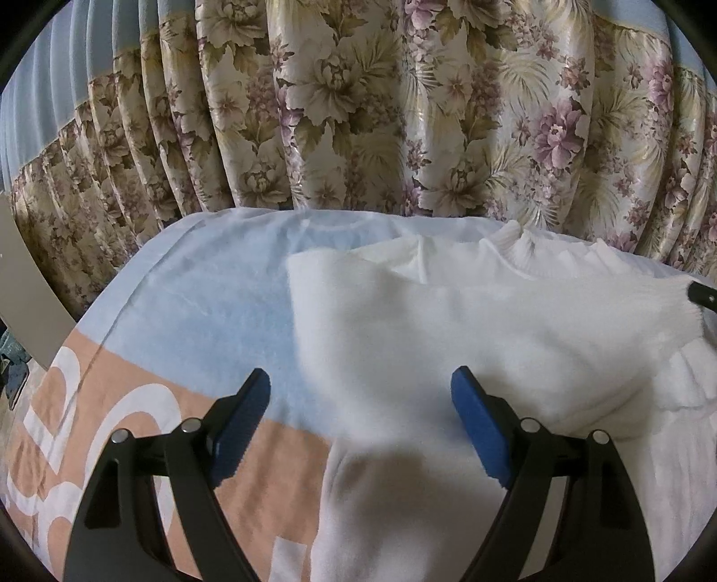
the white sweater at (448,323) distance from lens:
18 cm.
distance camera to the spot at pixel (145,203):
58 cm.
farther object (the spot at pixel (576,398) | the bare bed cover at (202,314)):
The bare bed cover at (202,314).
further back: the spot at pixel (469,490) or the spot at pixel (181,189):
The spot at pixel (181,189).
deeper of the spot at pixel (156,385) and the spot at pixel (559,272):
The spot at pixel (559,272).
